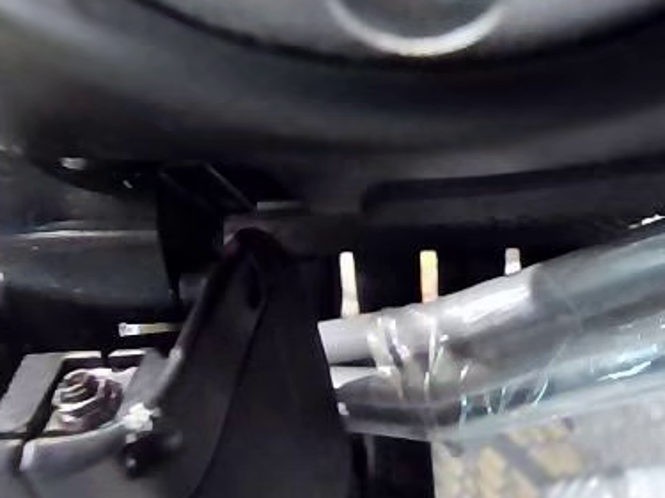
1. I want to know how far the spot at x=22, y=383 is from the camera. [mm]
Somewhere near 57 mm.
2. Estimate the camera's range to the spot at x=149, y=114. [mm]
Around 54 mm.
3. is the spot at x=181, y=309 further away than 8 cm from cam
no
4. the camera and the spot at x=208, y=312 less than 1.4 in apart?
no
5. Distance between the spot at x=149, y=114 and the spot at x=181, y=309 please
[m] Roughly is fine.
Just about 0.02 m.
